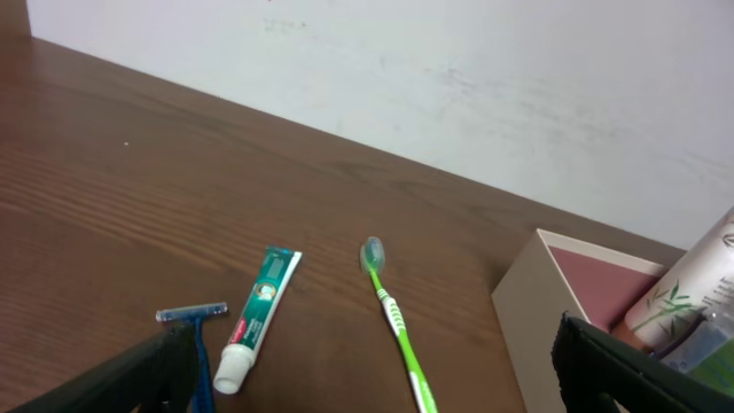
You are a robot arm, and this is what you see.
up-down alignment to the tube at pixel (241, 351), tool frame	down 11 cm
L/R of the tube at pixel (241, 351) w.r.t. gripper	left
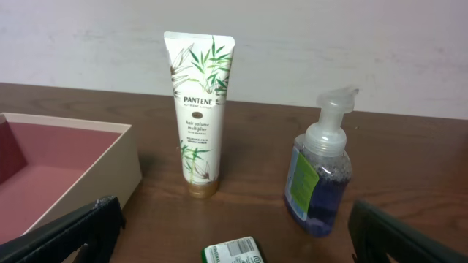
up-down alignment to the white Pantene tube at pixel (200, 52), tool frame	up 4 cm
L/R of the white Pantene tube at pixel (200, 52) w.r.t. gripper	left
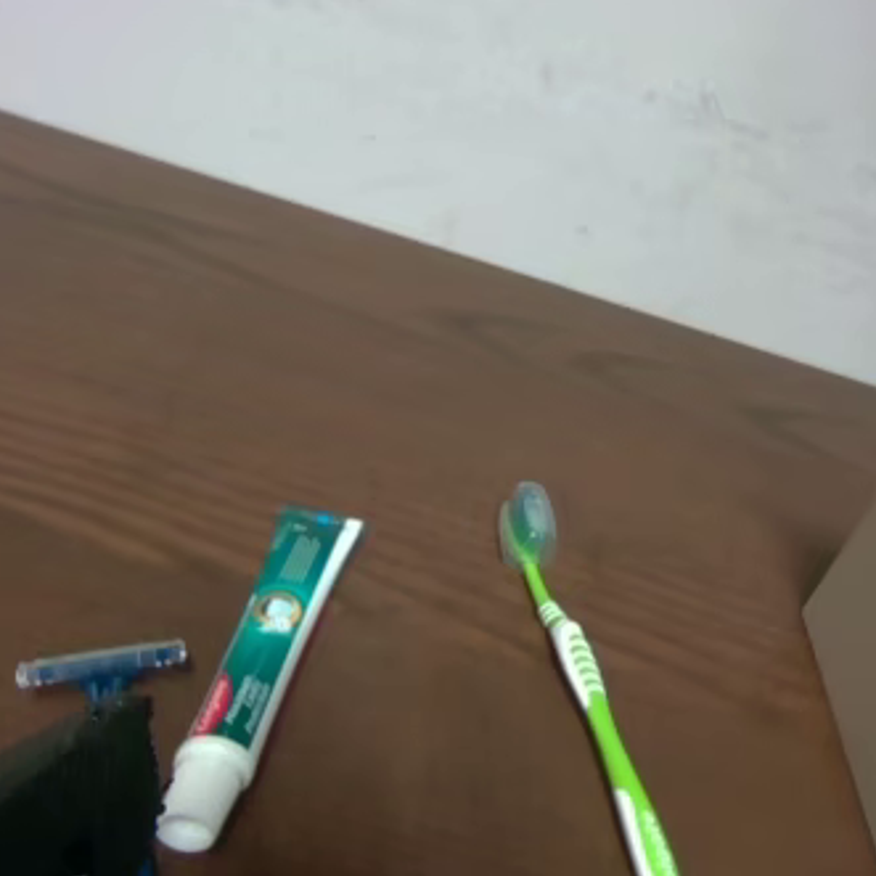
L/R of the tube at pixel (313, 543) w.r.t. gripper	left
